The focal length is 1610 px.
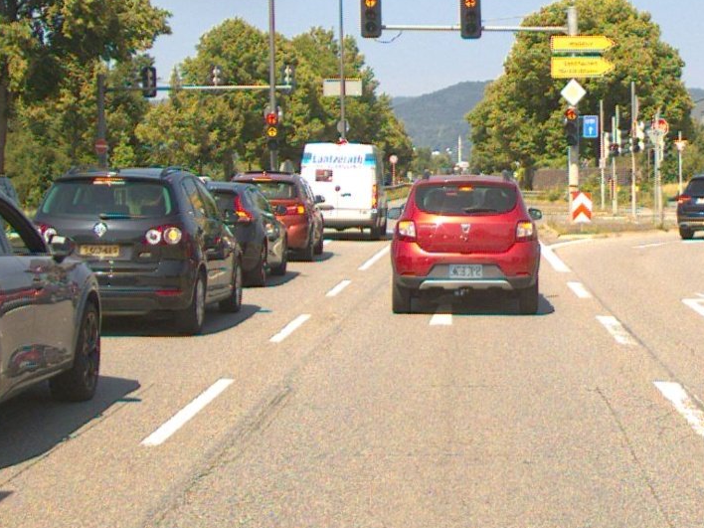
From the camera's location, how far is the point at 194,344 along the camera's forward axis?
15149 millimetres

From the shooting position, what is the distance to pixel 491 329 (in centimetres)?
1663

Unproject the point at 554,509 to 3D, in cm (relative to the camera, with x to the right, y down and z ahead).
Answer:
(95, 110, 755)

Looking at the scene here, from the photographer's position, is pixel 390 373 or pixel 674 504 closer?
pixel 674 504

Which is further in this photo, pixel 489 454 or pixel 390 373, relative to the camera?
pixel 390 373

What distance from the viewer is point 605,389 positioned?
38.8ft

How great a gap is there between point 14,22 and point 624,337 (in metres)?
62.4

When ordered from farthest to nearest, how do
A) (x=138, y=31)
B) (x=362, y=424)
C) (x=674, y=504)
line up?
(x=138, y=31) → (x=362, y=424) → (x=674, y=504)

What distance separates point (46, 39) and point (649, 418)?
68284 mm

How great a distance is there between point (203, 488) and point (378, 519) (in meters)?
1.22

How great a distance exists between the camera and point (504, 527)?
7140mm

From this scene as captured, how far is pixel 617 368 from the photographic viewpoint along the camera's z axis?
13011 millimetres

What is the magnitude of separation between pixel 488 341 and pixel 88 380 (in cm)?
503

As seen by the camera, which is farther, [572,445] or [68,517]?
[572,445]

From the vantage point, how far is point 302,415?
10.7 m

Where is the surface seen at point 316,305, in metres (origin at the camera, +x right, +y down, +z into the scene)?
(-0.41, 0.48, 19.43)

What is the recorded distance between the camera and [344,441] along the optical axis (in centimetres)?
948

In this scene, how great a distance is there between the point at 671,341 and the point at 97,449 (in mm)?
7336

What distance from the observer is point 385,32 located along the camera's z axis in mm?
50764

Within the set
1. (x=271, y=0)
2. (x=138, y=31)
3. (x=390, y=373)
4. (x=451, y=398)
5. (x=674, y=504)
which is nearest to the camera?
(x=674, y=504)

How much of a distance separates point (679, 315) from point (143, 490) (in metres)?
11.0

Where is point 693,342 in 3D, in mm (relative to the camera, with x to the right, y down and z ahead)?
(3251, 717, 15118)

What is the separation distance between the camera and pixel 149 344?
49.4 ft
